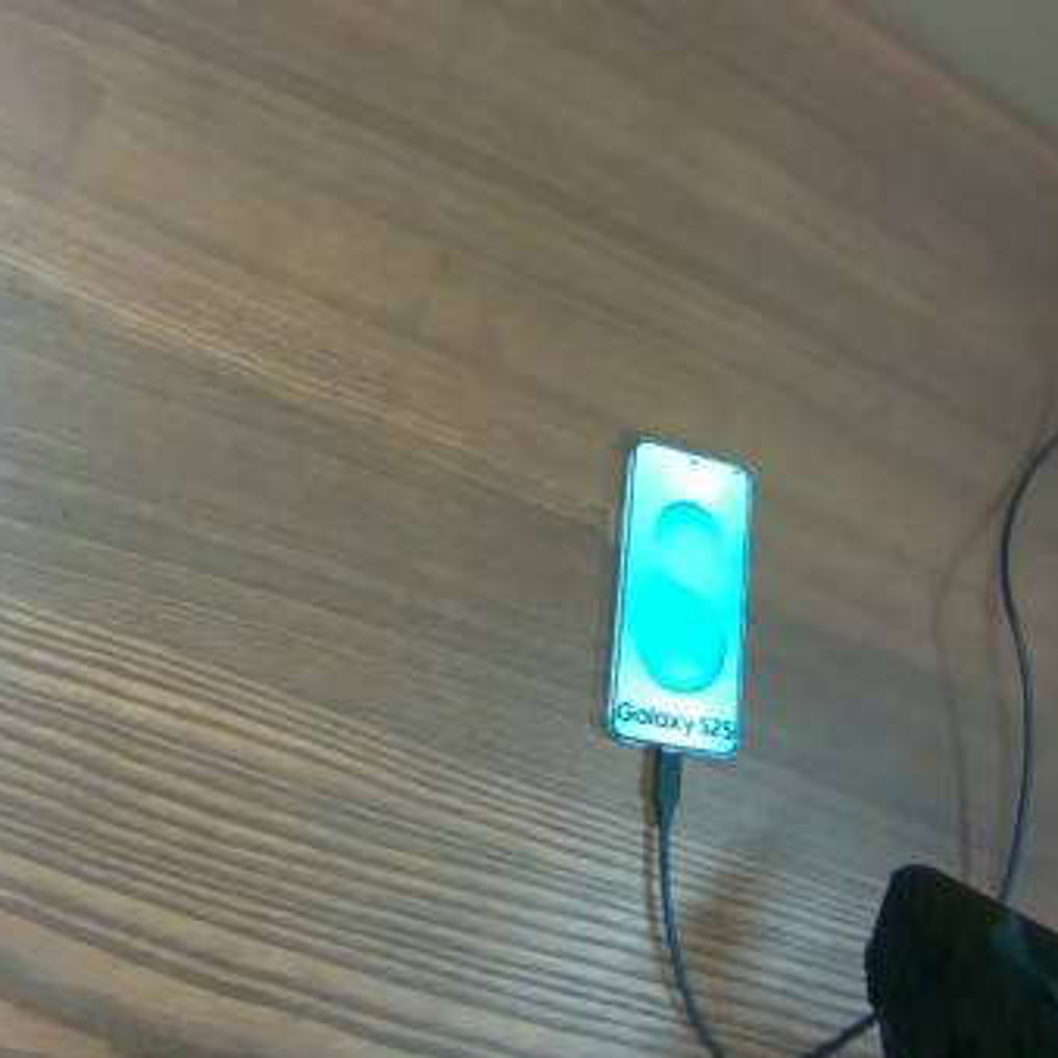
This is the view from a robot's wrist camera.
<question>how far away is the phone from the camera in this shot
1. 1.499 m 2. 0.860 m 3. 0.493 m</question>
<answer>3</answer>
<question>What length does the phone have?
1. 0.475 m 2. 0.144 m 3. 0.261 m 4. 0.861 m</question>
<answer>2</answer>
